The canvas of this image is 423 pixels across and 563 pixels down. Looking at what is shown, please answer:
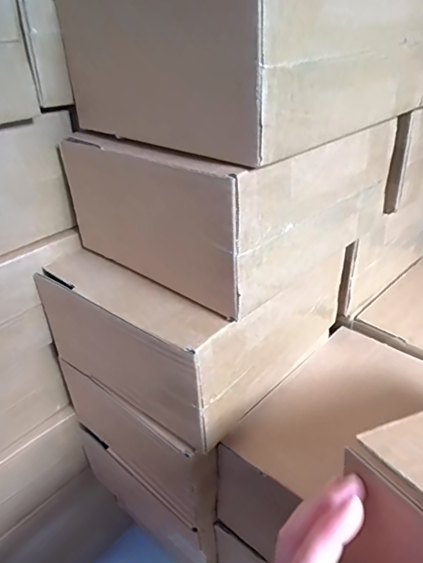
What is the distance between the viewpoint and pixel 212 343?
0.357m

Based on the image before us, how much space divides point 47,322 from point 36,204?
0.137 m

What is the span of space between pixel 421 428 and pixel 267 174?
0.204 metres

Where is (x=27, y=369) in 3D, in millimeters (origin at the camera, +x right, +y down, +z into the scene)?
(-218, 104, 513)

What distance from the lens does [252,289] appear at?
0.360 meters

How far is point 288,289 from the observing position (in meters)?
0.412

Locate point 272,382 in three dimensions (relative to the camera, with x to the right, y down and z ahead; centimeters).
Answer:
(6.7, 11.1, 47.3)

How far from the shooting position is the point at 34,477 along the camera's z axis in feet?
1.910

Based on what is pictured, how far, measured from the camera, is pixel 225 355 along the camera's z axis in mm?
374

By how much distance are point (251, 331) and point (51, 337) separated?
25.6 cm

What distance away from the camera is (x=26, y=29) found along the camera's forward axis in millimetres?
371

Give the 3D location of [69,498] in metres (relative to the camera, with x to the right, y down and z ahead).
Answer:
(-0.215, 0.330, 0.657)

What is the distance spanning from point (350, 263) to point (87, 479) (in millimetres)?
509

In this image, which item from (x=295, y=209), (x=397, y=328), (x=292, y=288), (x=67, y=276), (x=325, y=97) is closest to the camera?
(x=325, y=97)

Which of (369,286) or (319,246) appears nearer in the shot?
(319,246)

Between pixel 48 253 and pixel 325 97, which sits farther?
pixel 48 253

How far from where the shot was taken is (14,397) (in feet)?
1.706

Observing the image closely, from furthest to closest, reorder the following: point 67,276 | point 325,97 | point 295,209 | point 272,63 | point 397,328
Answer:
point 397,328
point 67,276
point 295,209
point 325,97
point 272,63

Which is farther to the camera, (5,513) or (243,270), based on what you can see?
(5,513)

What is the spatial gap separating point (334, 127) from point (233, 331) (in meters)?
0.187

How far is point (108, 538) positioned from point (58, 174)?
0.656m

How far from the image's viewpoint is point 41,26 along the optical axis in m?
0.380

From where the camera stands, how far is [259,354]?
0.422 m
